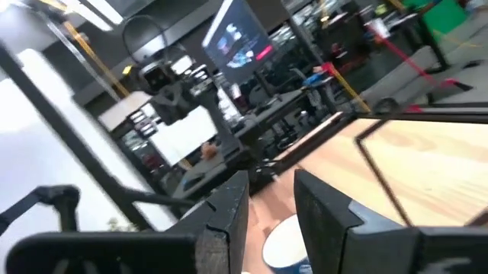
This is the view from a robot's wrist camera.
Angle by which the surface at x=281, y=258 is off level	6°
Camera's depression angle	8°
